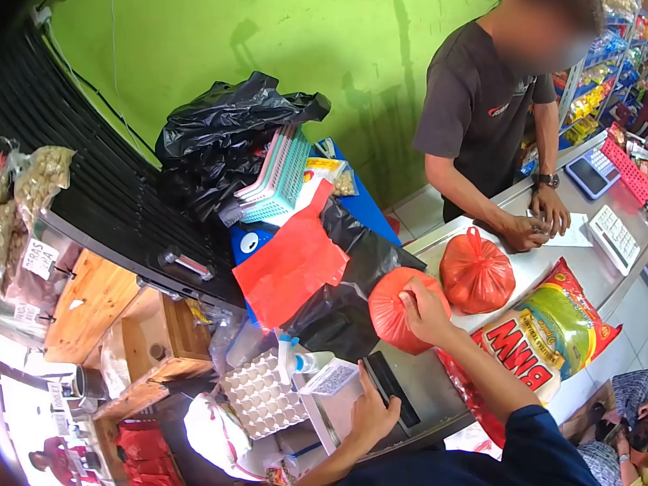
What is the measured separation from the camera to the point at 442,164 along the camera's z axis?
1.911 ft

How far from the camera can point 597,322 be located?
300 millimetres

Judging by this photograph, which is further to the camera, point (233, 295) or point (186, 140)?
point (233, 295)

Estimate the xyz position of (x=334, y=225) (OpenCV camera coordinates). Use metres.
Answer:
(0.025, -0.042, 0.657)

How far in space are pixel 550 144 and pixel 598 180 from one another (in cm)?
57.4

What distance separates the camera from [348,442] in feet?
1.19

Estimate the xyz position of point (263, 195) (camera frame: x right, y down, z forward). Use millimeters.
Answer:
(-154, -118, 659)

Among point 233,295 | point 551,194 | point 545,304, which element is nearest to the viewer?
point 545,304

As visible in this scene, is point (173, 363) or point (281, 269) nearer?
point (281, 269)

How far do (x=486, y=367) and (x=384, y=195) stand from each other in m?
1.26

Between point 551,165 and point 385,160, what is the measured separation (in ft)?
2.79

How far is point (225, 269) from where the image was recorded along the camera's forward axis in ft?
3.00

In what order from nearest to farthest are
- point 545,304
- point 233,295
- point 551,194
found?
1. point 545,304
2. point 551,194
3. point 233,295

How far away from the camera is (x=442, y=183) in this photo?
1.936 ft

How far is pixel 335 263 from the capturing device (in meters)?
0.65

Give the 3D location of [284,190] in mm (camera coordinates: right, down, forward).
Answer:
(-106, -137, 704)

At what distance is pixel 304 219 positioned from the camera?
73.8 centimetres

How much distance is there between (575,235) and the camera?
1.577ft

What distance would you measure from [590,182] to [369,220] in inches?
39.42

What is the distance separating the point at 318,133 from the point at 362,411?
951 mm

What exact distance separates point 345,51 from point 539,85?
63.1 centimetres

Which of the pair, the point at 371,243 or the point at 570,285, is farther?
the point at 371,243

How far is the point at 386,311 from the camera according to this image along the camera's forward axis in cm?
52.1
